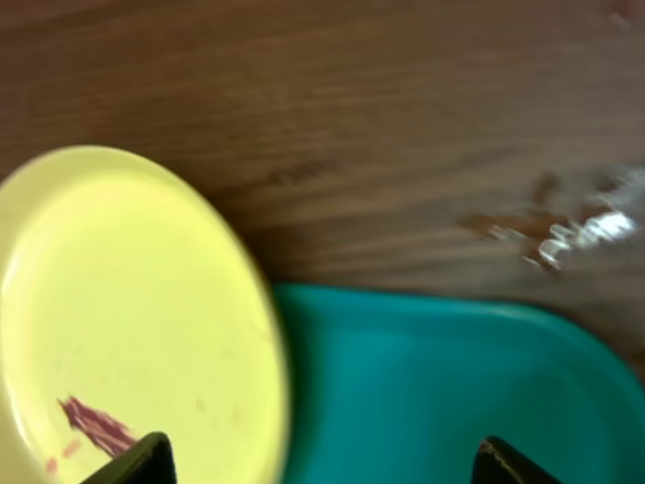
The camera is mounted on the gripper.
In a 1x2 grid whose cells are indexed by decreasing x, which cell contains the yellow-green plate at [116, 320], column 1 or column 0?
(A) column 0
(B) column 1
B
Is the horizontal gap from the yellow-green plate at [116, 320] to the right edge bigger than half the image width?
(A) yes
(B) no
A
